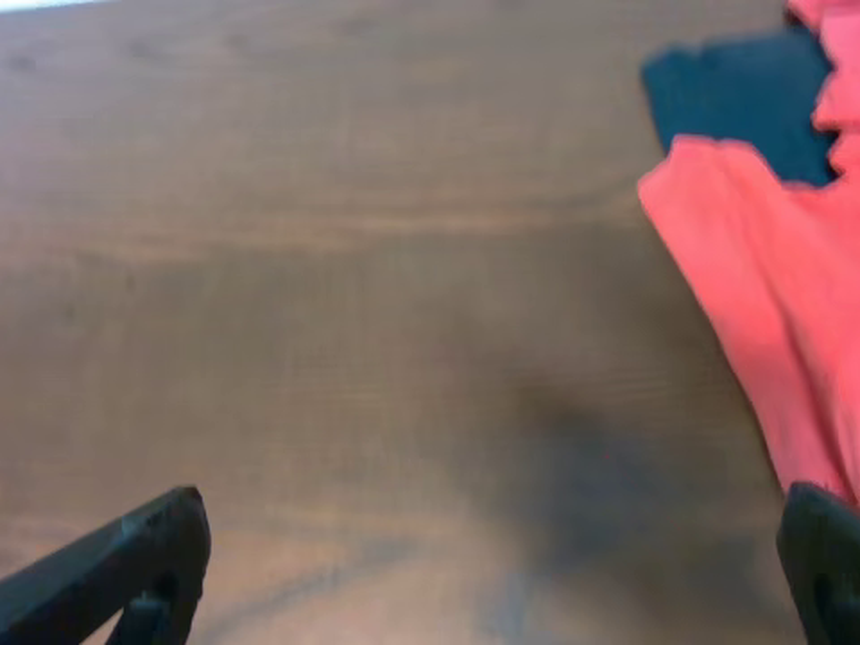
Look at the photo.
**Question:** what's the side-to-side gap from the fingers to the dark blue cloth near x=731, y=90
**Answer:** About 15.4 centimetres right, I think.

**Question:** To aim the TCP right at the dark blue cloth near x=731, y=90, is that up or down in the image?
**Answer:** In the picture, up.

